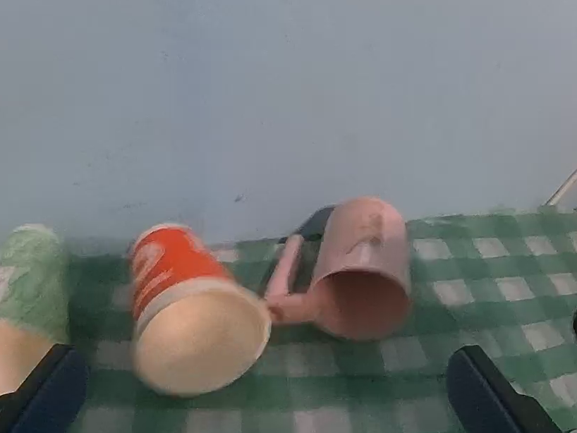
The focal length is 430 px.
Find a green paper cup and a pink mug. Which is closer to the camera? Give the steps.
Green paper cup: at (14, 316), depth ≈ 21.8 cm
Pink mug: at (355, 297), depth ≈ 32.5 cm
Compare the depths: 21.8 < 32.5
Closer to the camera: green paper cup
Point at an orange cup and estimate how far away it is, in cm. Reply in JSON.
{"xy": [202, 329], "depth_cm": 29.7}
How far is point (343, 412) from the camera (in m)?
0.266
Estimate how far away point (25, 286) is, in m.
0.249
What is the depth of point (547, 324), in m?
0.320
